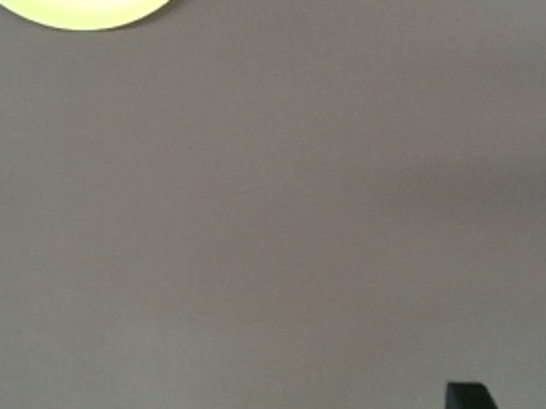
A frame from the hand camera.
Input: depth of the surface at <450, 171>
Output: Around 58.0 cm.
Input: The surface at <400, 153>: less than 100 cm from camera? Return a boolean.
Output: True
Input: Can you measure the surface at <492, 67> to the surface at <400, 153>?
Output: Around 9.1 cm.
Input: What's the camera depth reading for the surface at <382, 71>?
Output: Around 54.9 cm.
